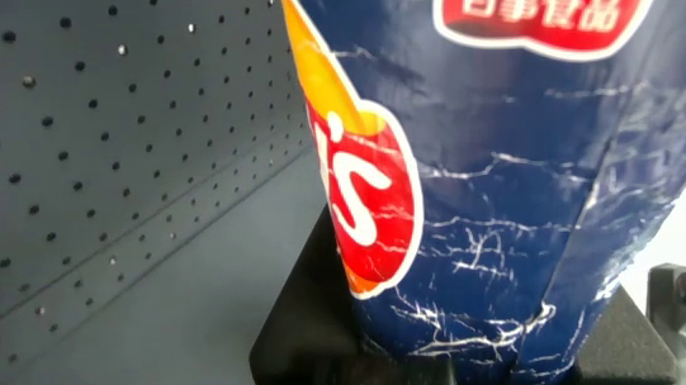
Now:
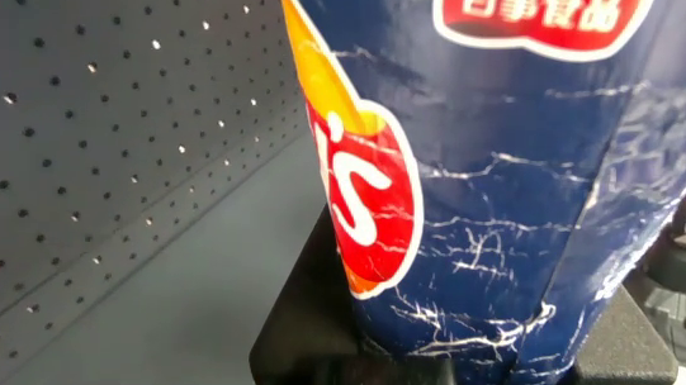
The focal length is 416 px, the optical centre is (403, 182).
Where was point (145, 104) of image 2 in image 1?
[173, 95]
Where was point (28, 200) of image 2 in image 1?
[40, 196]
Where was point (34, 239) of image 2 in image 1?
[44, 238]
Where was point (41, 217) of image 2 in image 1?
[53, 214]
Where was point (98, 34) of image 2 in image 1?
[129, 17]
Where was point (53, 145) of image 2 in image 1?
[72, 136]
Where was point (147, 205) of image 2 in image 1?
[167, 203]
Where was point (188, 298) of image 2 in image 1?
[203, 305]
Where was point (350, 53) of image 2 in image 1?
on the gripper
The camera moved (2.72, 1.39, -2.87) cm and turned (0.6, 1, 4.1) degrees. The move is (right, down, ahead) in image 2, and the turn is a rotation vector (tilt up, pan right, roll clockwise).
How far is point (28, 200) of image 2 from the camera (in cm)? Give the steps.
In image 1: (40, 196)
Lens distortion: small
Without the rotation = (40, 196) rotated by (-0.6, -1, -4.1) degrees = (29, 227)
Shift in y = 227 − 200 = 27 px
Pixels from centre = 227 − 182 = 45 px
Depth = (focal length × move down − pixels from centre × move ahead) ÷ shift = (416 × 1.39 − 45 × (-2.87)) ÷ 27 = (578.24 − (-129.15)) ÷ 27 = 707.39 ÷ 27 = 26.2 cm
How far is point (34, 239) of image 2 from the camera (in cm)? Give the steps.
In image 1: (44, 238)
Lens distortion: small
Without the rotation = (44, 238) rotated by (-0.6, -1, -4.1) degrees = (36, 270)
Shift in y = 270 − 239 = 31 px
Pixels from centre = 270 − 182 = 88 px
Depth = (focal length × move down − pixels from centre × move ahead) ÷ shift = (416 × 1.39 − 88 × (-2.87)) ÷ 31 = (578.24 − (-252.56)) ÷ 31 = 830.8 ÷ 31 = 26.8 cm
